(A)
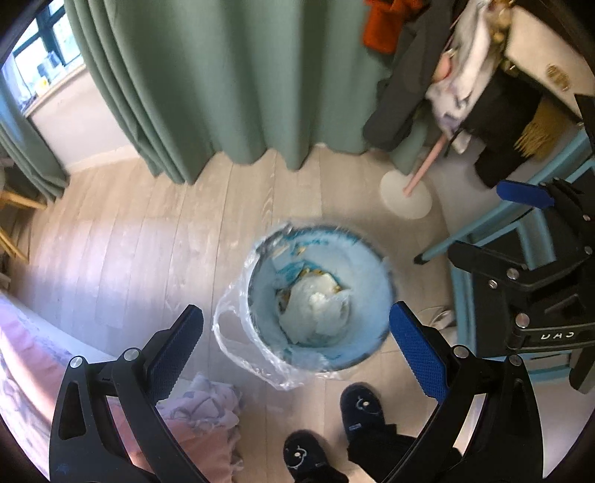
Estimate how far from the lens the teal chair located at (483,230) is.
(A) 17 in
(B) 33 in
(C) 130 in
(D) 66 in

A

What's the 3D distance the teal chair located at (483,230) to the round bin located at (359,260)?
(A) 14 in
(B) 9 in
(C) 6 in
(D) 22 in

A

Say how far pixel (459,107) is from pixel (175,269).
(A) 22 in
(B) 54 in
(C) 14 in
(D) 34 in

D

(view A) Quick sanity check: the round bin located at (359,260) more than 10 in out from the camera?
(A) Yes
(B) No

A

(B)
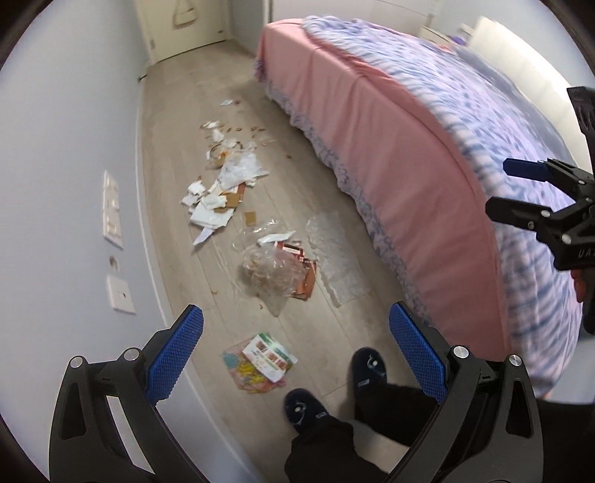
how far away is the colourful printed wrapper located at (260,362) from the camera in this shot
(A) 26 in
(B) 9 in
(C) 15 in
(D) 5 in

A

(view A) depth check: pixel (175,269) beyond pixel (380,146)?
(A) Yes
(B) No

A

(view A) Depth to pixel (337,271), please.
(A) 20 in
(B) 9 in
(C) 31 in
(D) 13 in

A

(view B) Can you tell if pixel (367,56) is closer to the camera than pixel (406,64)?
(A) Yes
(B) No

A

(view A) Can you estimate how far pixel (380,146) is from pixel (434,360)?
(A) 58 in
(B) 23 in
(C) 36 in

B

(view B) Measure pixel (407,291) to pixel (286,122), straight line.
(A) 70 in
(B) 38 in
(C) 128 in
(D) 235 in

B

